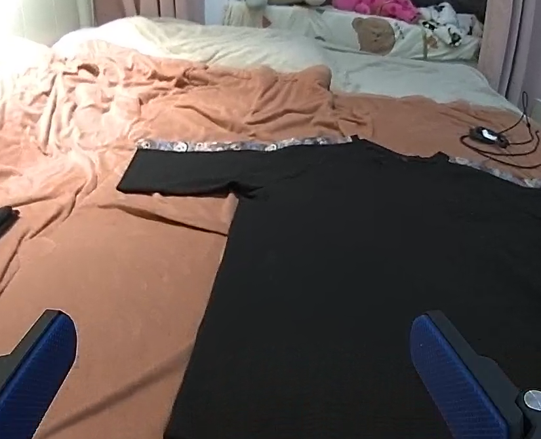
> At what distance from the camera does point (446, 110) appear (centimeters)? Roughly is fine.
101
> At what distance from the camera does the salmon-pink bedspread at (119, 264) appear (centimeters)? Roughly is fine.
43
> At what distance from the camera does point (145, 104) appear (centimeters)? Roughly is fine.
90
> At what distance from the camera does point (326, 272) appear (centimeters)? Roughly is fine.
46
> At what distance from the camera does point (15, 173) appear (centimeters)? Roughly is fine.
58
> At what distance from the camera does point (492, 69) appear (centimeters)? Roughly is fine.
150
